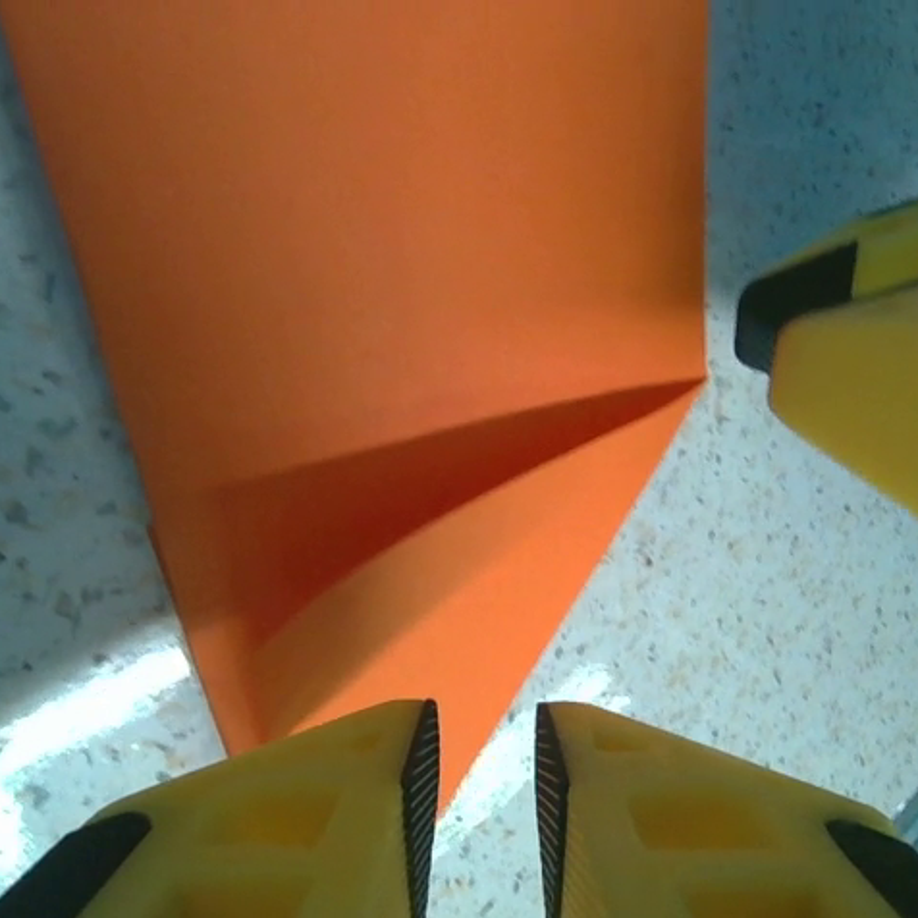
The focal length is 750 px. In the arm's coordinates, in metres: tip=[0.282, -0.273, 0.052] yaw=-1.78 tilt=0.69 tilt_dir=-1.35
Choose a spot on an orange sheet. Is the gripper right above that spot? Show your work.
Orange sheet: at (388, 240)
Spot straight below the gripper: (351, 635)
Gap right in the image: about 0.006 m
Gap up in the image: about 0.063 m
Image right, in the arm's axes = (cos(yaw), sin(yaw)) = (cos(-1.78), sin(-1.78)) = (-0.208, -0.978)
Image up, in the arm's axes = (-sin(yaw), cos(yaw)) = (0.978, -0.208)
Move = gap right * image right + gap up * image up = 0.006 * (-0.208, -0.978) + 0.063 * (0.978, -0.208) = (0.060, -0.019) m
Target = tip + move = (0.282, -0.273) + (0.060, -0.019) = (0.342, -0.292) m
Distance to move = sqrt(0.060^2 + (-0.019)^2) = 0.063 m
Lined up (within 0.02 m)? 0.063 >= 0.02, so no
